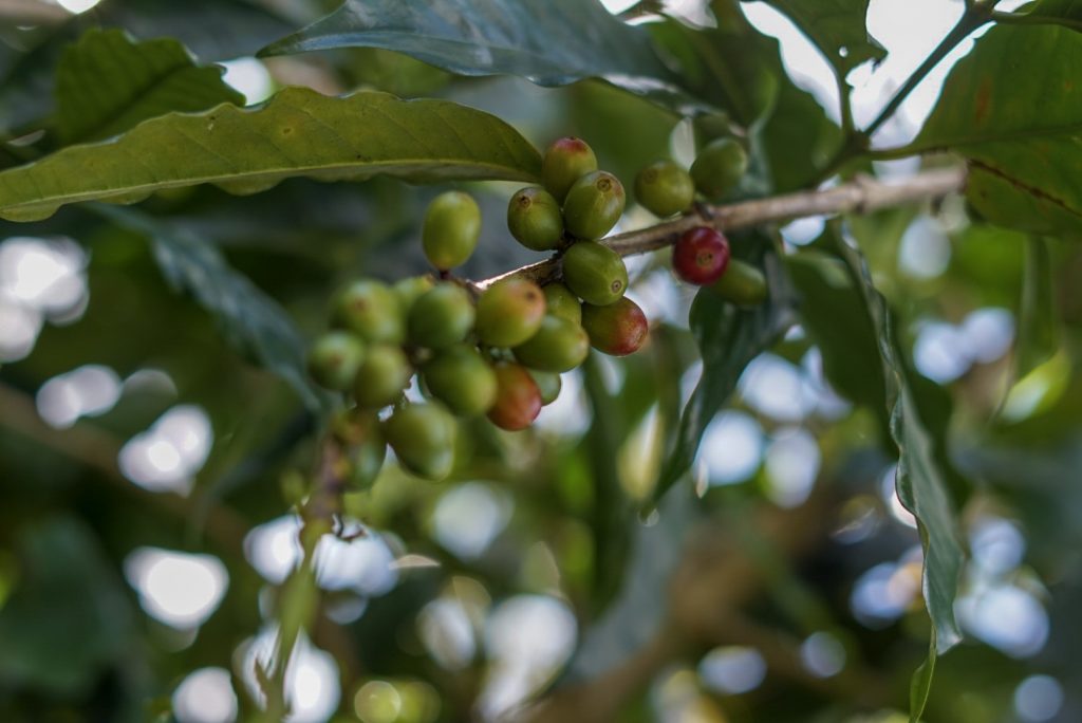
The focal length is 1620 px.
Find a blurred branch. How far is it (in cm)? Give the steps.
Position in the image: (766, 215)
Edge pixels: (477, 283), (965, 171)
Apparent size = √((965 − 477)² + (283 − 171)²) = 501 px
True size ≈ 12.3 cm
Distance from the camera = focal length × true size ÷ apparent size = 1620 × 12.3 ÷ 501 = 39.8 cm
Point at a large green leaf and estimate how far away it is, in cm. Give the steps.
Position in the image: (129, 86)
Edge pixels: (57, 92), (220, 77)
Apparent size = √((220 − 57)² + (92 − 77)²) = 164 px
True size ≈ 4.2 cm
Distance from the camera = focal length × true size ÷ apparent size = 1620 × 4.2 ÷ 164 = 41.5 cm
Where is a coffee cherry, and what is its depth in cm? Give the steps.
Position in the image: (423, 439)
Edge pixels: (406, 405), (443, 478)
Apparent size = √((443 − 406)² + (478 − 405)²) = 82 px
True size ≈ 1.5 cm
Distance from the camera = focal length × true size ÷ apparent size = 1620 × 1.5 ÷ 82 = 29.6 cm
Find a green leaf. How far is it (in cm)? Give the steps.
Position in the image: (226, 299)
Edge pixels: (100, 206), (325, 396)
Apparent size = √((325 − 100)² + (396 − 206)²) = 294 px
True size ≈ 8.1 cm
Distance from the camera = focal length × true size ÷ apparent size = 1620 × 8.1 ÷ 294 = 44.6 cm
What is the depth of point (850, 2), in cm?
37.7
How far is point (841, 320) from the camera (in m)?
0.470
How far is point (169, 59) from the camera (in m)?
0.408
